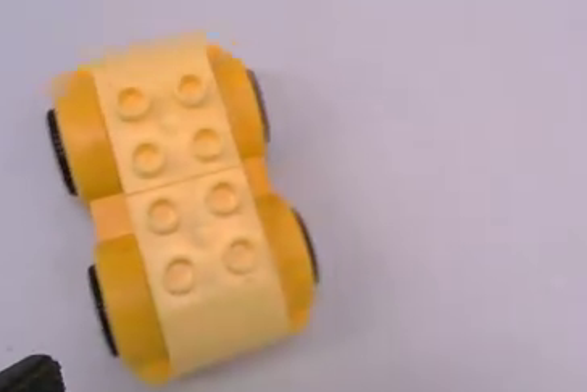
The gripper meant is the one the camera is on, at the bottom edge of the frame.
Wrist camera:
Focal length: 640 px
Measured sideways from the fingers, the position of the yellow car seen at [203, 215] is 0.043 meters left.
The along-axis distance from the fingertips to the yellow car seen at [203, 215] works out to 0.072 meters.
